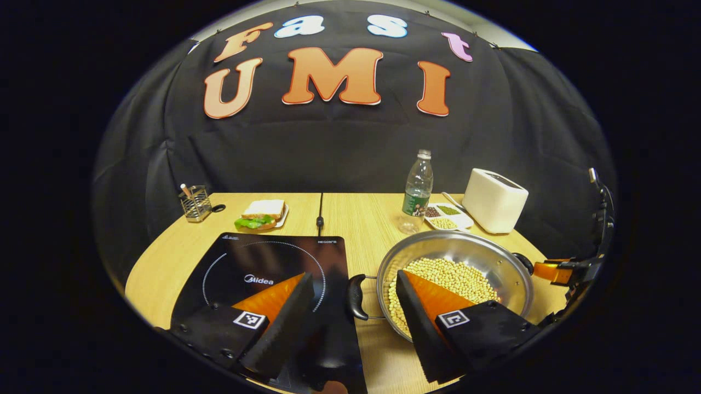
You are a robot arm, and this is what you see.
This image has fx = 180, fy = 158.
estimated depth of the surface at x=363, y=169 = 0.665 m
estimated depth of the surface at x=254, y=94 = 0.485 m
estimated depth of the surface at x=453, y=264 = 0.253 m
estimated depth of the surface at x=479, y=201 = 0.408 m
